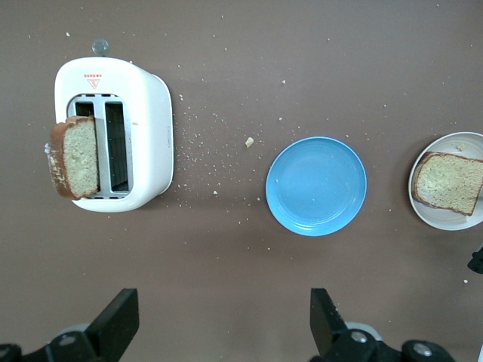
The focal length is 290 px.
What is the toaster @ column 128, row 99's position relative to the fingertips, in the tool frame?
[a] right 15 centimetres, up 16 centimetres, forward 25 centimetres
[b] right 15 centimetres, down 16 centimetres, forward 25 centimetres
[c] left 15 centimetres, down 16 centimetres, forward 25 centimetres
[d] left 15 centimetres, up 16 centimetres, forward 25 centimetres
[d]
